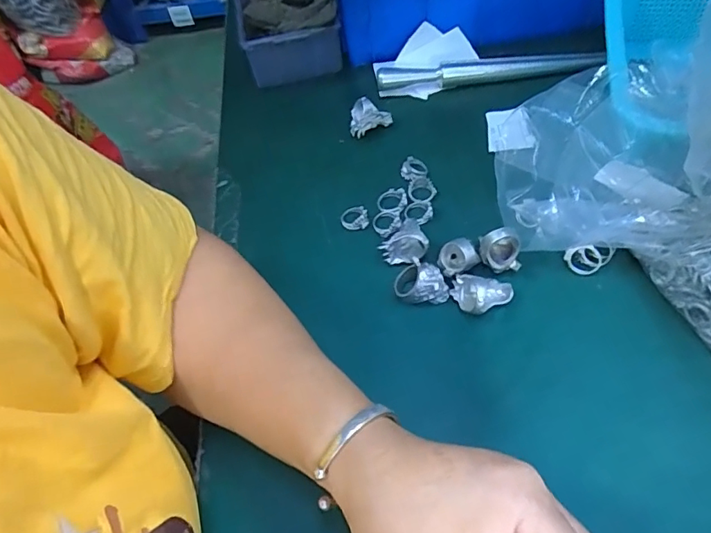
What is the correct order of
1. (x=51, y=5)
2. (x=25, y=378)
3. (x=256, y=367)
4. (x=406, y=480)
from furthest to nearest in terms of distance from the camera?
(x=51, y=5) → (x=256, y=367) → (x=406, y=480) → (x=25, y=378)

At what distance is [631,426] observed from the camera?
0.941 ft

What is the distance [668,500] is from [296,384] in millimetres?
210

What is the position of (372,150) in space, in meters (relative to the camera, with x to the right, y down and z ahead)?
(0.015, -0.103, 0.436)

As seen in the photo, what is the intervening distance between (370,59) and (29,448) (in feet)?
1.476

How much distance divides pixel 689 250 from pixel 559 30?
0.297 meters

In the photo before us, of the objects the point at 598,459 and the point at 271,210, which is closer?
the point at 598,459

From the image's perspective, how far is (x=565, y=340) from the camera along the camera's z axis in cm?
32.2

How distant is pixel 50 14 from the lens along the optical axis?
6.747ft

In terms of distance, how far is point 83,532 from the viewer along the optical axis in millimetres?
166

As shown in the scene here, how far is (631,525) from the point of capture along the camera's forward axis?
0.259 m

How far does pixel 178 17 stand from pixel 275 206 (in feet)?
7.724

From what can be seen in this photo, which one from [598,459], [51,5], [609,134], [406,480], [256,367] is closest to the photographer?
[406,480]

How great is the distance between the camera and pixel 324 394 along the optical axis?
234mm

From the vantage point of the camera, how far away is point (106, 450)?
190 millimetres

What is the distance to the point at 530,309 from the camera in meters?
0.336

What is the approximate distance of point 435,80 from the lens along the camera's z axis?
46.6 cm

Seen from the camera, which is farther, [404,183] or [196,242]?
[404,183]

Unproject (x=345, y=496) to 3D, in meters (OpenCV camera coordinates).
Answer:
(-0.004, 0.094, 0.202)

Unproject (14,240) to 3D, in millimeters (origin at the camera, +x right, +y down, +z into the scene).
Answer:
(-108, -8, 159)

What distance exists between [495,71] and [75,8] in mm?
2423

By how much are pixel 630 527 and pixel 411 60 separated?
423 millimetres

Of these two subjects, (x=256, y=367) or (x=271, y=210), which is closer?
(x=256, y=367)
